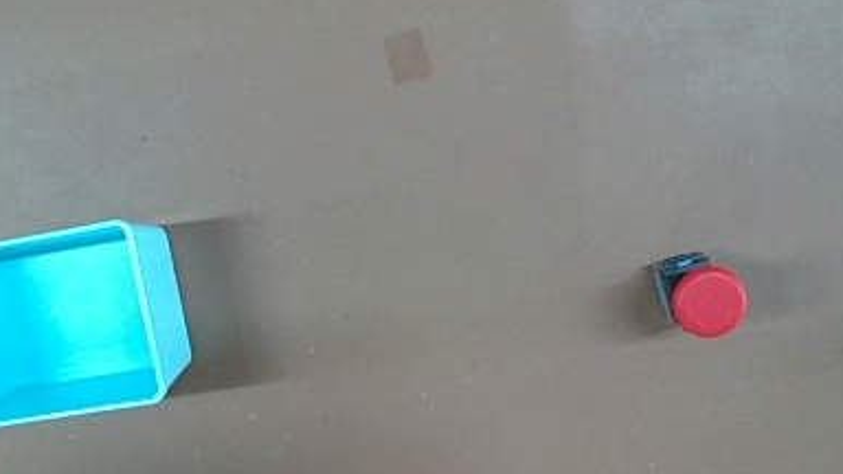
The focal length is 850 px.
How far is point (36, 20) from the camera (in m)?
0.540
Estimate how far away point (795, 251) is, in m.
0.517
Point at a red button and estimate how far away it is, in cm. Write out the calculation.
Location: (712, 297)
Edge pixels: (672, 301), (747, 301)
Span in pixels = 747 - 672 = 75 px
Physical span: about 3.9 cm
Depth = focal length * physical span / span in pixels = 850 * 3.9 / 75 = 44.2 cm
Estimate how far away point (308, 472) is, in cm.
56.3
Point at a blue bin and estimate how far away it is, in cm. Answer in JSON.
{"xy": [42, 325], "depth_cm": 56.5}
